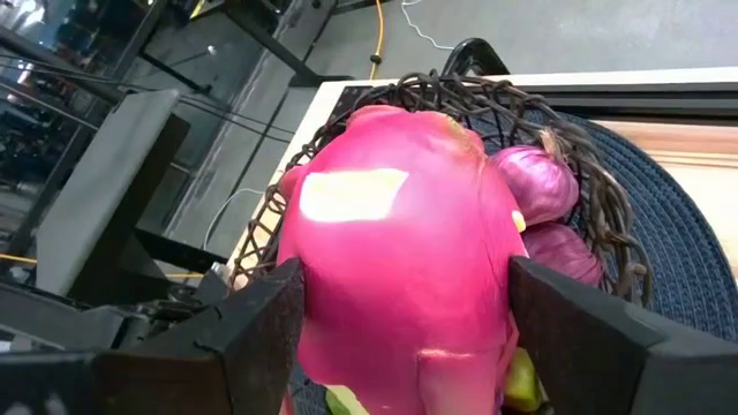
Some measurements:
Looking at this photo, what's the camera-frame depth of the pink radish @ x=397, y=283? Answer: 95 millimeters
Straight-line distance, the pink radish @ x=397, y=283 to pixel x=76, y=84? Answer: 1174 millimeters
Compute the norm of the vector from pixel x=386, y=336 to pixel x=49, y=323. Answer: 400 millimeters
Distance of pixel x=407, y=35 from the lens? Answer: 2060 millimeters
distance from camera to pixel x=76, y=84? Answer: 929 millimeters
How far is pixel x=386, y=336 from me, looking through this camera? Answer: 99 millimeters
